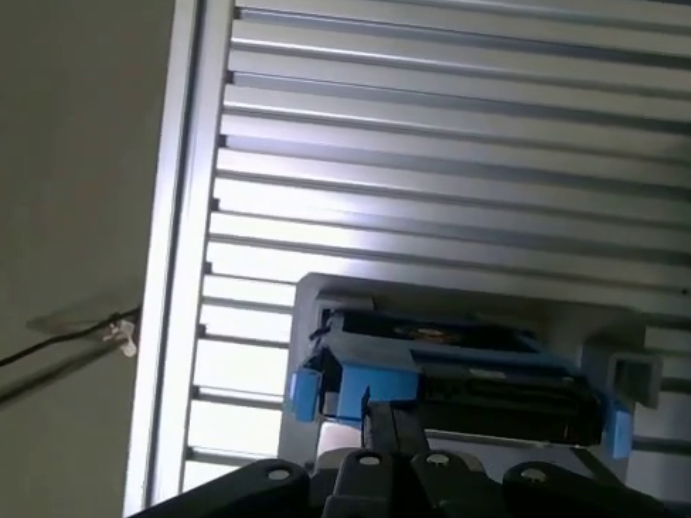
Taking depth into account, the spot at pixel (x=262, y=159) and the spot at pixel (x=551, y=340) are two hundred eleven millimetres apart.
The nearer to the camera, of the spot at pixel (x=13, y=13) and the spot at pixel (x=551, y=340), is the spot at pixel (x=551, y=340).
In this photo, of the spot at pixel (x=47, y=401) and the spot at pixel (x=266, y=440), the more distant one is the spot at pixel (x=47, y=401).
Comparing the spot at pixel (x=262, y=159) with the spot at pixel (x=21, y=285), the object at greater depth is the spot at pixel (x=21, y=285).
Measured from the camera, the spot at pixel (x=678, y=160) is three hundred thirty-eight millimetres away.
